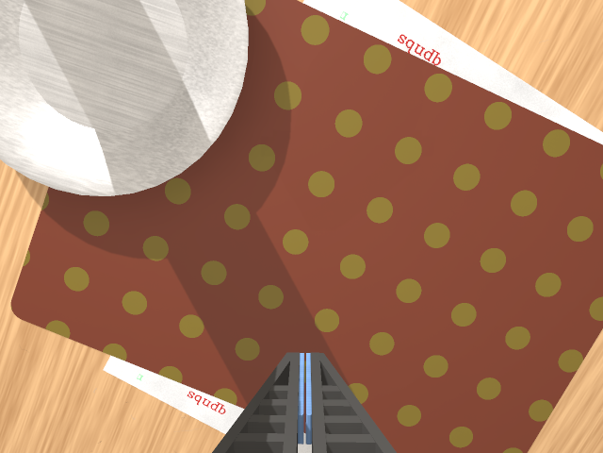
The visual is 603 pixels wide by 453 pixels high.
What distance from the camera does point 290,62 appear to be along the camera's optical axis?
257mm

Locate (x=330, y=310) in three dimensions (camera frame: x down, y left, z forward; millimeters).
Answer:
(55, -19, 285)

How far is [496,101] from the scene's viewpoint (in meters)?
0.26

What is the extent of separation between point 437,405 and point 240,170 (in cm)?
20.7

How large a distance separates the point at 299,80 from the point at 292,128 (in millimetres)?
28

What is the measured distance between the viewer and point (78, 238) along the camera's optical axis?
278mm

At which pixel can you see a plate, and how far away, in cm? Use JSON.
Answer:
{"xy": [116, 88], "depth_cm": 25.6}

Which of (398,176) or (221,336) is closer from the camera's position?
(398,176)

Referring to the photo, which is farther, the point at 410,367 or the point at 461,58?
the point at 410,367

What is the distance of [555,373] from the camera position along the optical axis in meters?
0.29

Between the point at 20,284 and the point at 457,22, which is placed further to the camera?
the point at 20,284

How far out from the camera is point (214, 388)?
11.66 inches

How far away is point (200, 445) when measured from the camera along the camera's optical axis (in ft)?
1.00

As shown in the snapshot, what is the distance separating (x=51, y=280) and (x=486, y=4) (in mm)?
318

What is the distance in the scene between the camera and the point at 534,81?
0.26 meters

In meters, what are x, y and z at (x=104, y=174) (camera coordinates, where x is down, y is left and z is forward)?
(-0.031, 0.115, 0.253)

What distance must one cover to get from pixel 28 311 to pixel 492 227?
30.7 cm

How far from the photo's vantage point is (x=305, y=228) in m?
0.28
